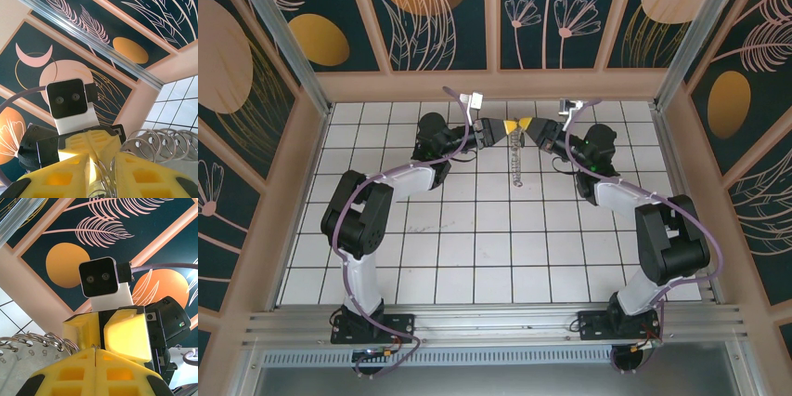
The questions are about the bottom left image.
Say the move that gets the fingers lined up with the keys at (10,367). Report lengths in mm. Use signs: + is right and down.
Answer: -56, +18
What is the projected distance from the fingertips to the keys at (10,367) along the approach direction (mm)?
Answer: 7
